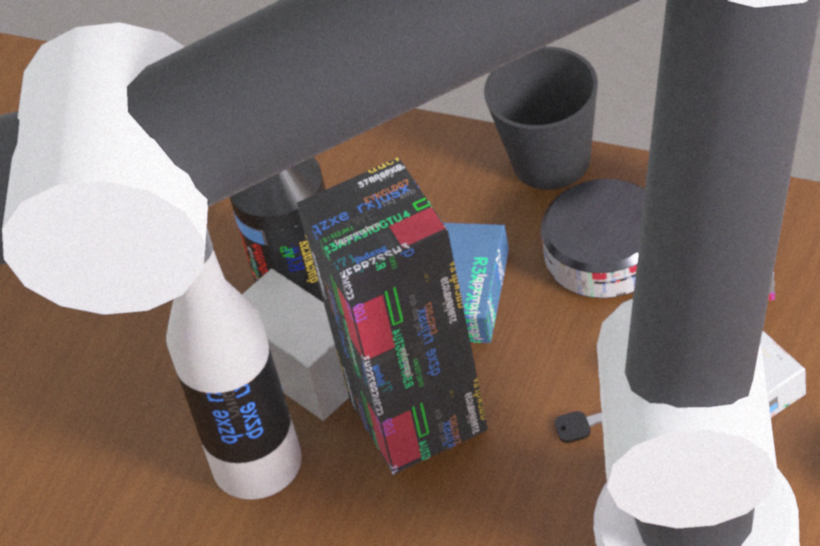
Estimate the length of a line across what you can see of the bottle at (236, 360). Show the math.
True span ≈ 5.9 cm
Edges: (179, 381), (270, 349)
Apparent span = √((270 − 179)² + (381 − 349)²) = 96 px
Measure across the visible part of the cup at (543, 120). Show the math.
True span ≈ 7.1 cm
Edges: (501, 138), (595, 100)
Apparent span = √((595 − 501)² + (138 − 100)²) = 101 px
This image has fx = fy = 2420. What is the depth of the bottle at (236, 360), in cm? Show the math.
Depth = focal length × true span / apparent span = 2420 × 5.9 / 96 = 148.7 cm
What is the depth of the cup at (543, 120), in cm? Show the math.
Depth = focal length × true span / apparent span = 2420 × 7.1 / 101 = 170.1 cm
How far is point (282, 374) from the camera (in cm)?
160.8
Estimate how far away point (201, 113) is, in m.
1.11
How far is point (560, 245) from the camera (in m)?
1.63
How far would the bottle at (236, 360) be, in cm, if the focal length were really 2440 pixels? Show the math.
Depth = focal length × true span / apparent span = 2440 × 5.9 / 96 = 150.0 cm
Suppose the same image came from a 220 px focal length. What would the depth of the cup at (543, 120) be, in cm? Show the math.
Depth = focal length × true span / apparent span = 220 × 7.1 / 101 = 15.5 cm
